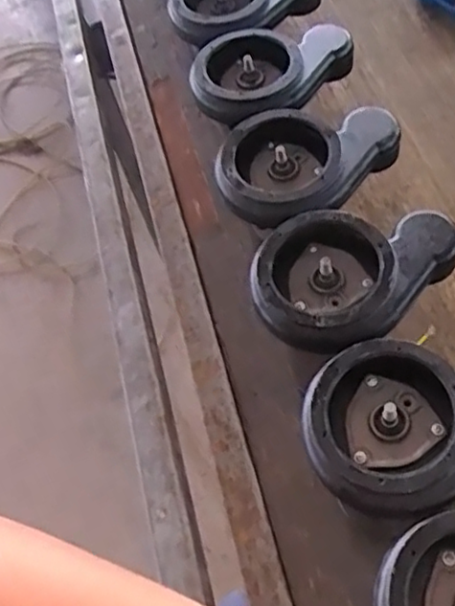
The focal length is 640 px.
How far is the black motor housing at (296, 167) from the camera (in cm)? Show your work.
Opposite edges: (217, 185), (400, 129)
True size ≈ 17.6 cm
Size in the image = √((400 − 217)² + (185 − 129)²) = 191 px
Distance from the camera = focal length × true size ÷ size in the image = 640 × 17.6 ÷ 191 = 59.0 cm
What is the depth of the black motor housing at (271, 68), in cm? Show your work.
Opposite edges: (190, 88), (354, 44)
True size ≈ 17.5 cm
Size in the image = √((354 − 190)² + (88 − 44)²) = 170 px
Distance from the camera = focal length × true size ÷ size in the image = 640 × 17.5 ÷ 170 = 65.9 cm
